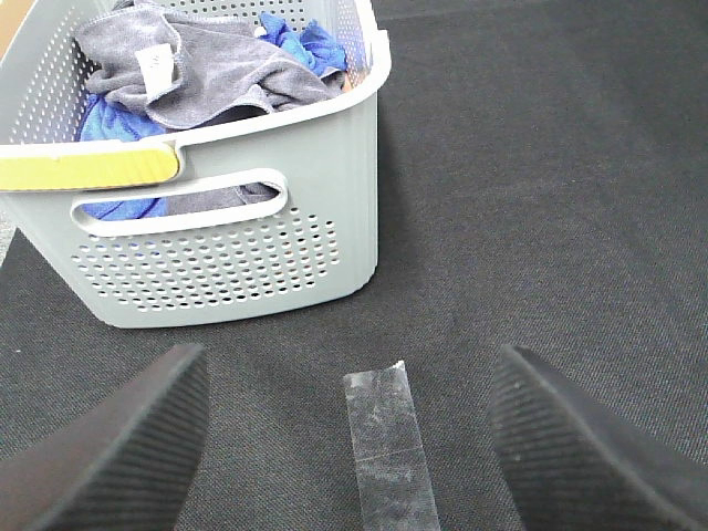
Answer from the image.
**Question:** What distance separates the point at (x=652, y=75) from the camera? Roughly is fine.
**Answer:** It's roughly 59 centimetres from the lens.

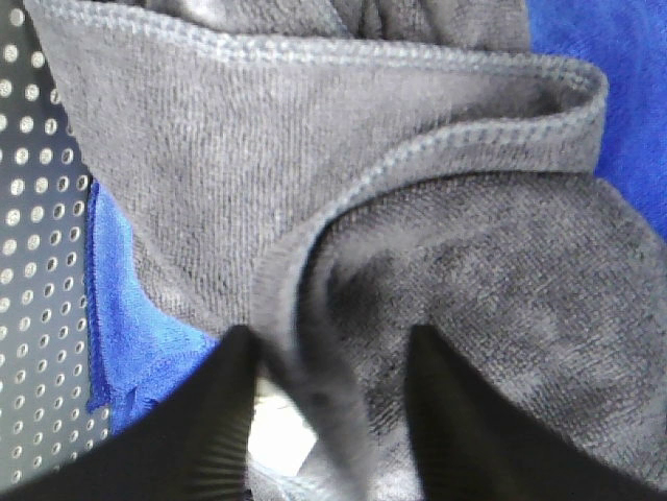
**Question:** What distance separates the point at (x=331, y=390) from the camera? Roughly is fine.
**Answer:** It's roughly 13 centimetres from the lens.

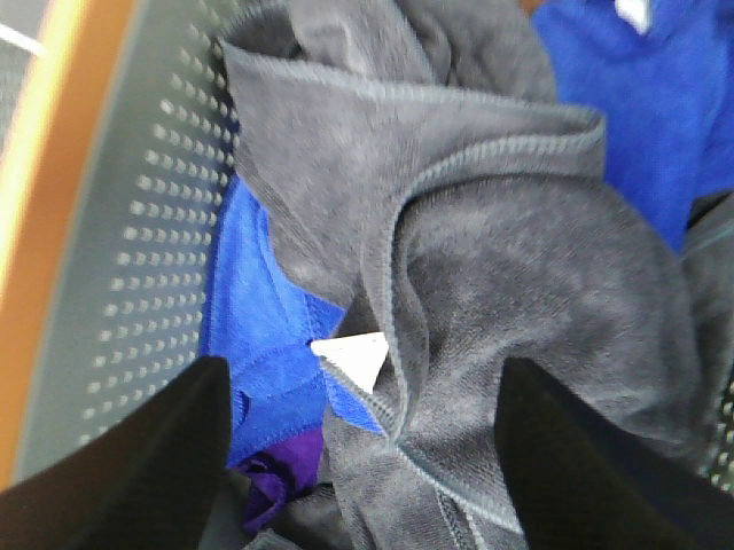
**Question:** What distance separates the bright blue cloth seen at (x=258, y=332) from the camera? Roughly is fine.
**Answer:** It's roughly 30 centimetres from the lens.

